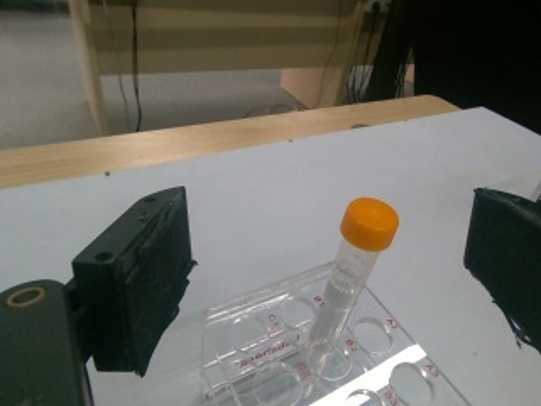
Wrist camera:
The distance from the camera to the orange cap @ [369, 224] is 5.4 inches.
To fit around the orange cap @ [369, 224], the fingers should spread 0.8 inches.
